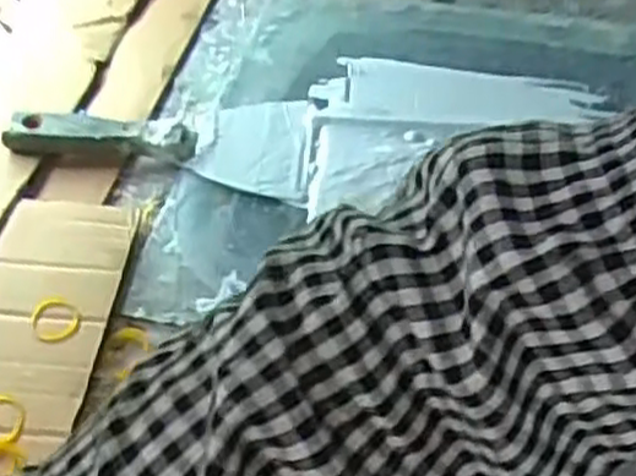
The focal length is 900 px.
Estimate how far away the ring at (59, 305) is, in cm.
53.7
